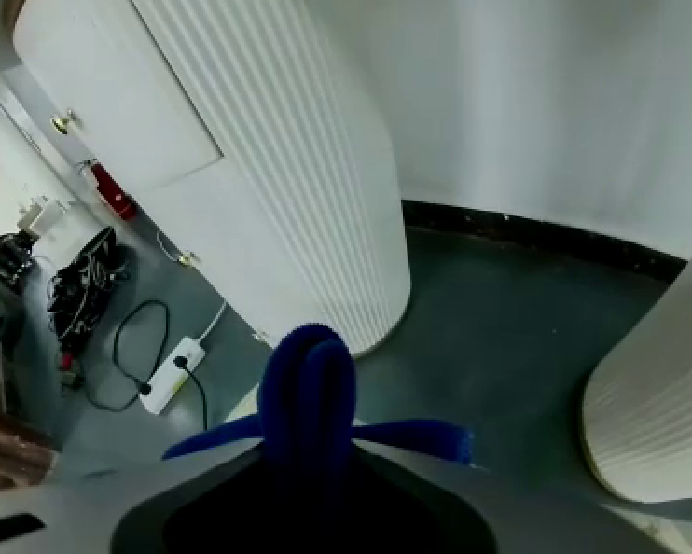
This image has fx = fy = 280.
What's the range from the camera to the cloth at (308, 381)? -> 9.4 centimetres
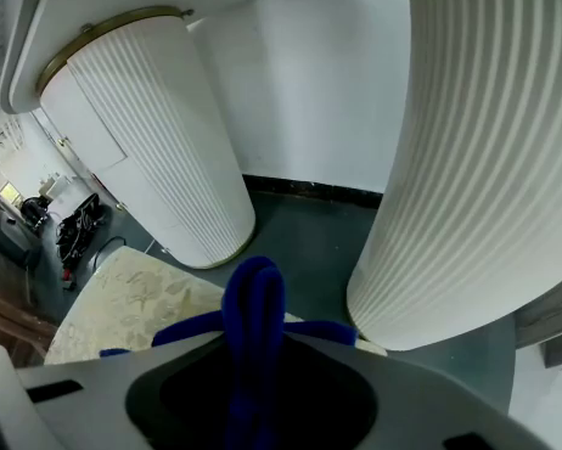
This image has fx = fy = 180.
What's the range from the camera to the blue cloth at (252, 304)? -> 9.2 centimetres
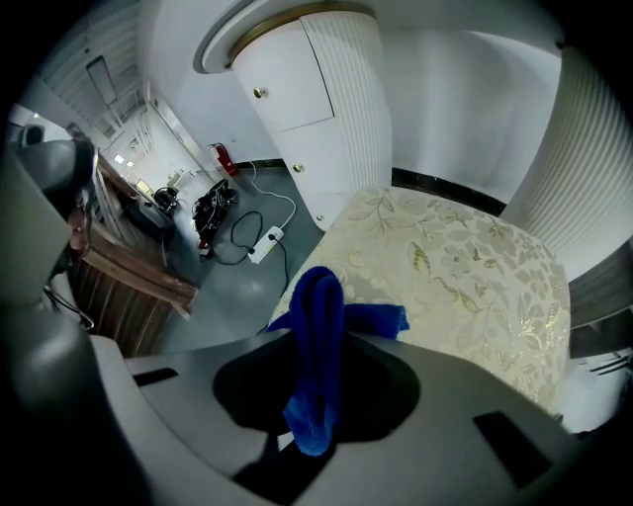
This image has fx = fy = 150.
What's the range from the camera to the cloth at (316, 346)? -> 8.8 centimetres
